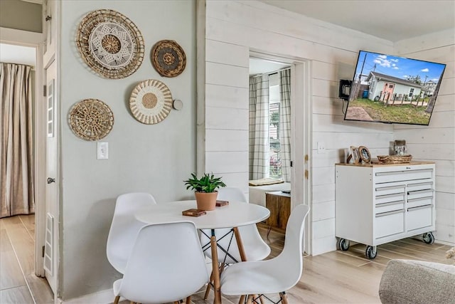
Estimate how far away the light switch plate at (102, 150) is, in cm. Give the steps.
Edge pixels: (102, 141), (102, 159)
Actual span ≈ 12.9 cm
Span in the image = 159 - 141 = 18 px
Focal length ≈ 340 px
Depth = focal length * actual span / span in the image = 340 * 12.9 / 18 = 243.7 cm
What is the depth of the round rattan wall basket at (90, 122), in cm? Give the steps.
Edge pixels: (67, 119), (114, 119)
Actual span ≈ 33.4 cm
Span in the image = 114 - 67 = 47 px
Depth = focal length * actual span / span in the image = 340 * 33.4 / 47 = 241.6 cm
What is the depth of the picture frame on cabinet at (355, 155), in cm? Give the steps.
Edge pixels: (354, 146), (354, 163)
Actual span ≈ 19.2 cm
Span in the image = 163 - 146 = 17 px
Depth = focal length * actual span / span in the image = 340 * 19.2 / 17 = 384.0 cm
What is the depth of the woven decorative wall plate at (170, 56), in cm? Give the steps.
Edge pixels: (168, 39), (168, 77)
Actual span ≈ 31.1 cm
Span in the image = 77 - 39 = 38 px
Depth = focal length * actual span / span in the image = 340 * 31.1 / 38 = 278.3 cm
